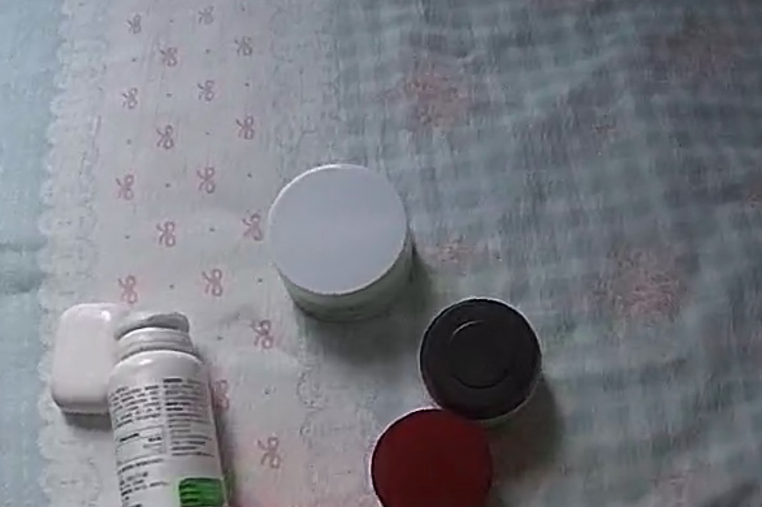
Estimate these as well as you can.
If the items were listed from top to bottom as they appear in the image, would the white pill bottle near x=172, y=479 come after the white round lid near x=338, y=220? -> yes
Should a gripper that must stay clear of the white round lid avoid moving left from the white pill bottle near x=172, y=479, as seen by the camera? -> no
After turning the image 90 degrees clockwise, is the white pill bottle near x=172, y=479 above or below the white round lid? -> above
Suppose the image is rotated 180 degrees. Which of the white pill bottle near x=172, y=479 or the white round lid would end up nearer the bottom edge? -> the white round lid
